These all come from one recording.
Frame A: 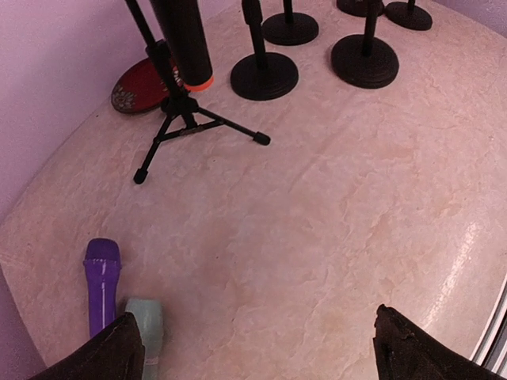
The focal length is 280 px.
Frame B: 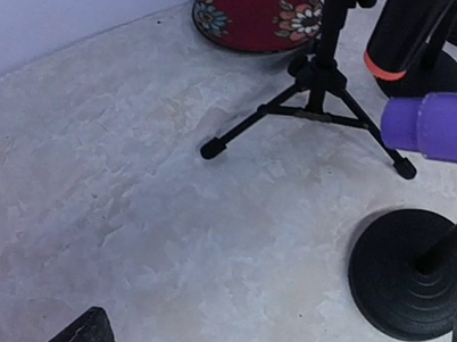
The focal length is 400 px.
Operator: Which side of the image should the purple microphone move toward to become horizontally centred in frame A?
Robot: right
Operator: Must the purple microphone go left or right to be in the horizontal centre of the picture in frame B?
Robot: left
